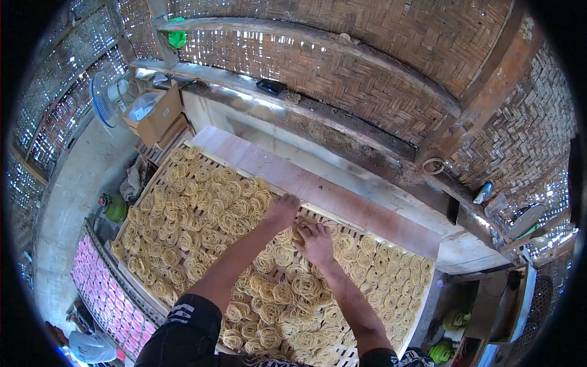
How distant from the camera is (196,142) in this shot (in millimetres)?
722

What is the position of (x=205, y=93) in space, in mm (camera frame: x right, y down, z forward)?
(-434, -425, 765)

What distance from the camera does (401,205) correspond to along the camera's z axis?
2.436 feet

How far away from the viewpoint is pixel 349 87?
573 millimetres

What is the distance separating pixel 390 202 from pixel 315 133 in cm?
45.4

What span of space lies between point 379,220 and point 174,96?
110.7 cm

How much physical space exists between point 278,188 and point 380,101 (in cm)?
47.0

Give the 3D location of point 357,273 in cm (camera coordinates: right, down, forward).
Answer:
(20.7, 30.4, 53.8)

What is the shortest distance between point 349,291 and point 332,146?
1.746 ft

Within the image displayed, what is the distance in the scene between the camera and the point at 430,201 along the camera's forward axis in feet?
2.171

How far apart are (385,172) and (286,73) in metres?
0.542

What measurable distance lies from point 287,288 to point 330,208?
0.311m

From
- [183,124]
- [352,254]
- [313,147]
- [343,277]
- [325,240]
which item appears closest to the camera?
[343,277]

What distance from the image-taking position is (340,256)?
563 millimetres

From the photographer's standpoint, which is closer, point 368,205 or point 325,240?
point 325,240

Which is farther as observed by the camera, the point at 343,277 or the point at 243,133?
the point at 243,133

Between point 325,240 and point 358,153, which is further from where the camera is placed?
point 358,153

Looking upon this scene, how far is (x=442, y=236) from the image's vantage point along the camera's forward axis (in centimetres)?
73.9

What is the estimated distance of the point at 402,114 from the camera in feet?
1.828

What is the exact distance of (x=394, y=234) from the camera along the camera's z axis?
61.9 cm

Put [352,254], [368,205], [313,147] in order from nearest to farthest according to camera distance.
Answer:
1. [352,254]
2. [368,205]
3. [313,147]

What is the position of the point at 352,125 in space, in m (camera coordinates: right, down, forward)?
(0.213, -0.206, 0.650)

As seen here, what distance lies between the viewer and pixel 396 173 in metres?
0.693
